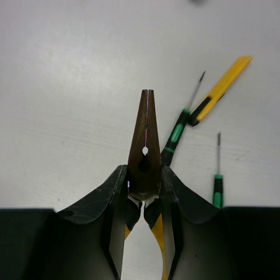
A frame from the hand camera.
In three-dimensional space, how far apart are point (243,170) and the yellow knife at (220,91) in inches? About 3.8 in.
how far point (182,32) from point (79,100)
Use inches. About 5.6 in.
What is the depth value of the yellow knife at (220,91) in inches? About 10.1 in.
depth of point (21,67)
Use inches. About 10.5 in.
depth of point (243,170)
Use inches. About 10.5 in.
